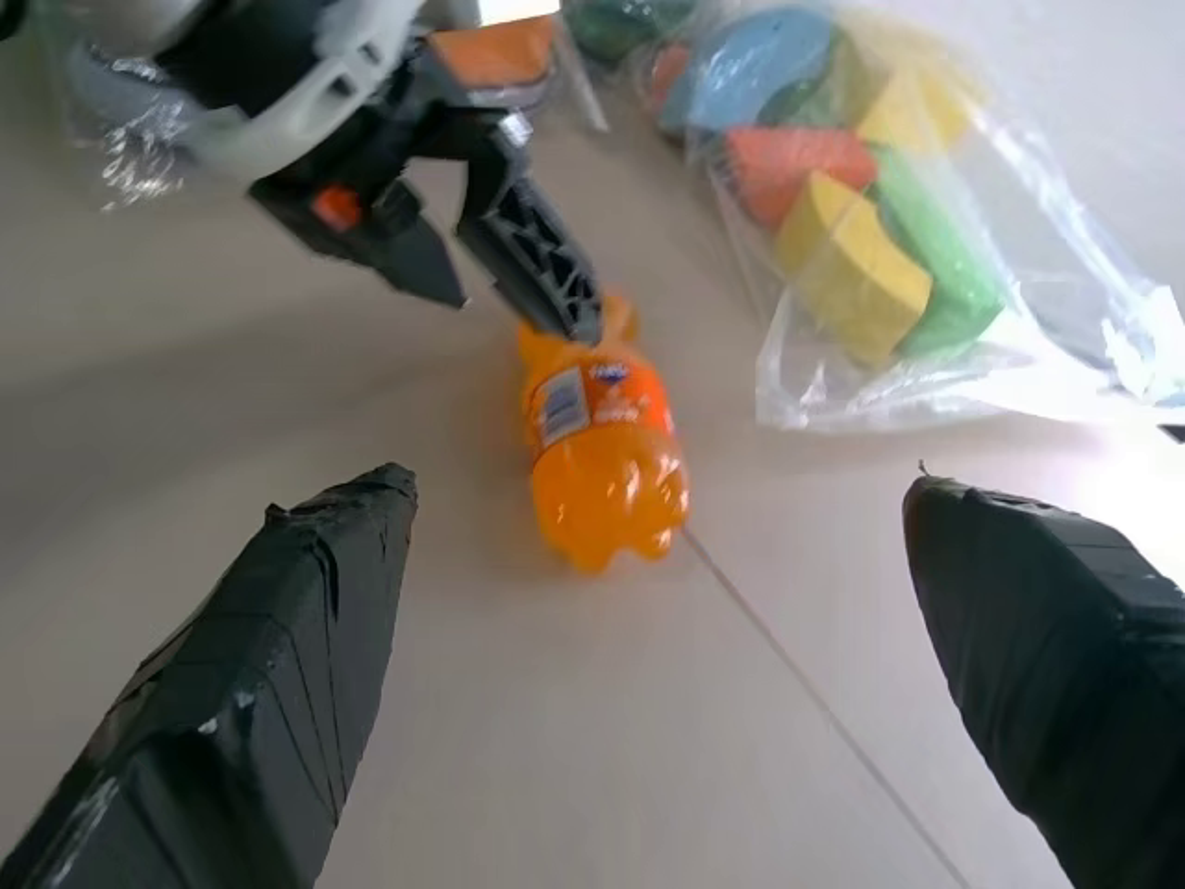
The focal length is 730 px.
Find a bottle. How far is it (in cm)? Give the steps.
Position in the image: (598, 454)
Edge pixels: (530, 451), (673, 418)
Apparent size = sqrt((673 - 530)^2 + (451 - 418)^2) = 147 px
Physical size ≈ 5.8 cm
Distance = focal length * physical size / apparent size = 730 * 5.8 / 147 = 28.8 cm
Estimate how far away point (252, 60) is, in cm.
16.9
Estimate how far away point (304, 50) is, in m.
0.172
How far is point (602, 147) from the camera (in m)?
0.508
